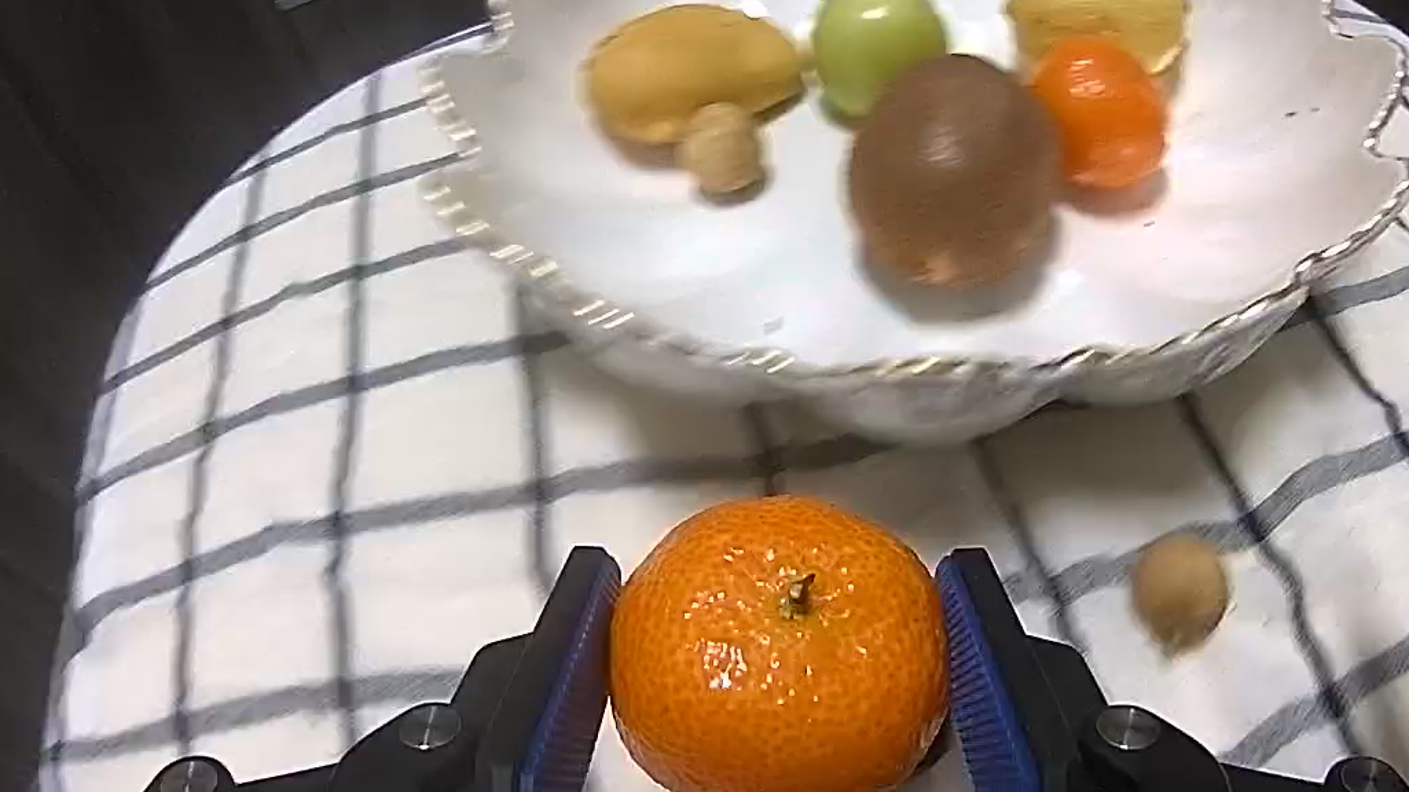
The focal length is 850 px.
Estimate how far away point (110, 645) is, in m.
0.193
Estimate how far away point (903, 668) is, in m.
0.097
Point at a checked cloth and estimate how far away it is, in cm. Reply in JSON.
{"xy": [347, 465], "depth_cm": 22.8}
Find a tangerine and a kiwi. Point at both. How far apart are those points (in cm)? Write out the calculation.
Tangerine: at (774, 638), depth ≈ 9.6 cm
Kiwi: at (958, 154), depth ≈ 19.9 cm
Difference in the image plane ≈ 9.3 cm
Depth difference = 19.9 - 9.6 = 10.3 cm
Distance = sqrt(difference in the image plane^2 + depth difference^2) = sqrt(9.3^2 + 10.3^2) = 13.9 cm
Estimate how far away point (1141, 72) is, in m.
0.226
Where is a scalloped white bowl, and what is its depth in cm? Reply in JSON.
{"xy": [752, 297], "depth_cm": 23.9}
